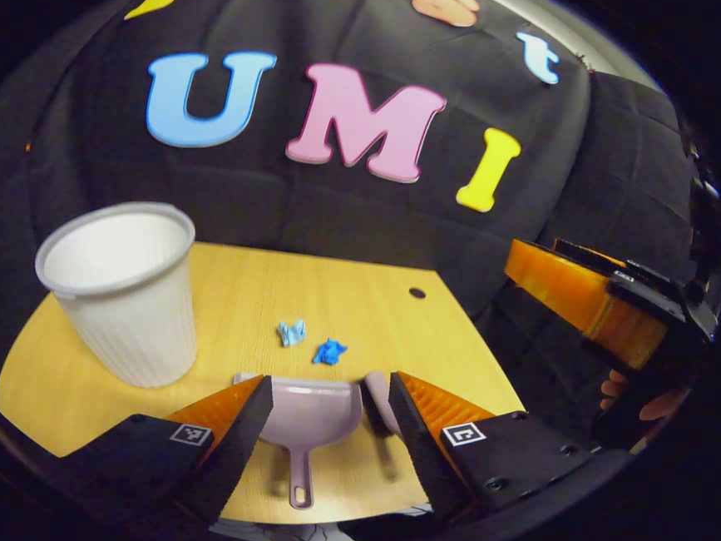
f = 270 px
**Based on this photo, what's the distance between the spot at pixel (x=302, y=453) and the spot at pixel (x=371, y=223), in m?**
Approximately 0.541m.

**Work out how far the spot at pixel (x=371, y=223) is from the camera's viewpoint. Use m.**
Somewhere near 0.622m.

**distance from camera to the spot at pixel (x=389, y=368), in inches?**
It's about 16.6in away.

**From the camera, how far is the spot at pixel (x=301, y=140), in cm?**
Close to 44.9cm.

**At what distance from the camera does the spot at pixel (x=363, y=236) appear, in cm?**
It's about 64.9cm away.

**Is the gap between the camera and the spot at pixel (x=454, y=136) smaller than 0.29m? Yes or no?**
No

